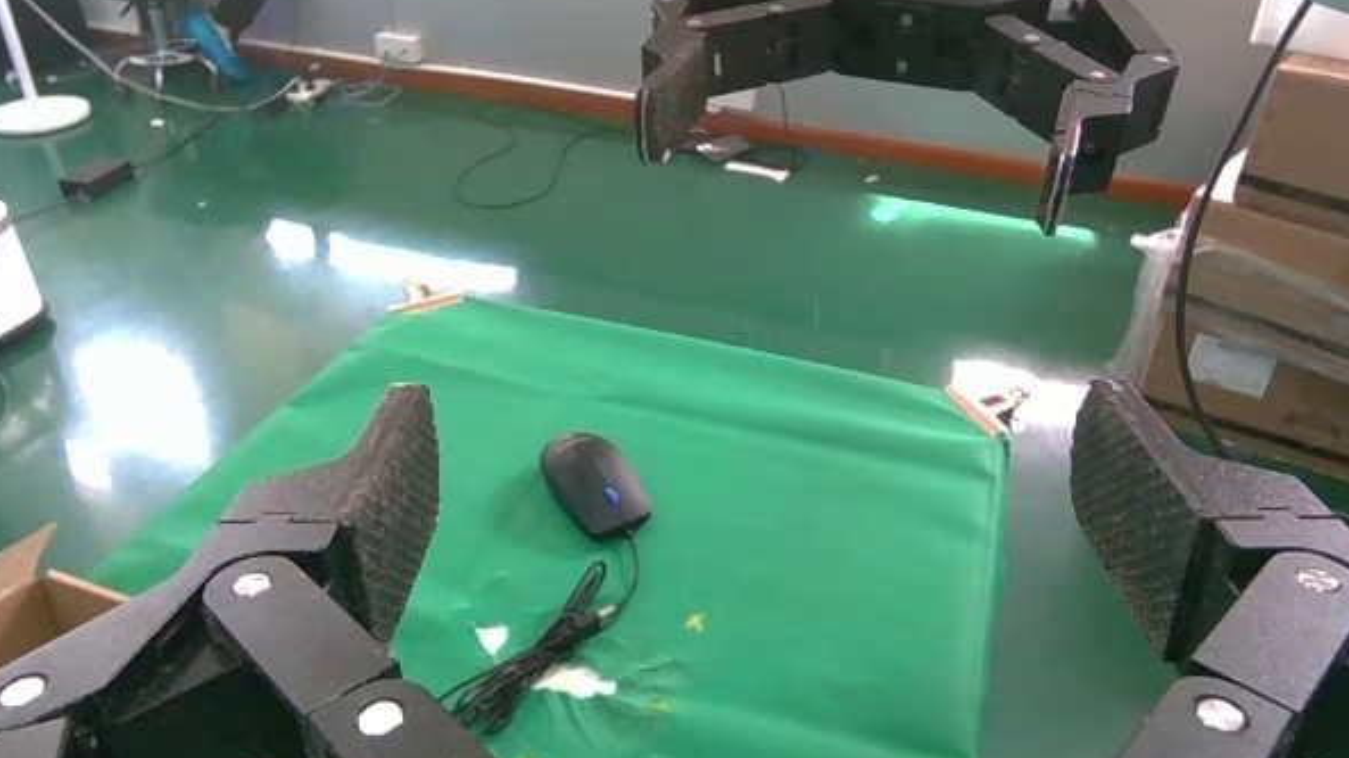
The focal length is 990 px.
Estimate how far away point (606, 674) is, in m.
0.610
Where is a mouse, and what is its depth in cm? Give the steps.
Location: (594, 481)
Endpoints: (560, 508), (628, 463)
Apparent size = sqrt((628 - 560)**2 + (508 - 463)**2) = 82 px
True size ~ 6.0 cm
Distance = focal length * true size / apparent size = 990 * 6.0 / 82 = 72.4 cm
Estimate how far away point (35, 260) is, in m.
2.508
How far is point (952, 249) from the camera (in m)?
2.717
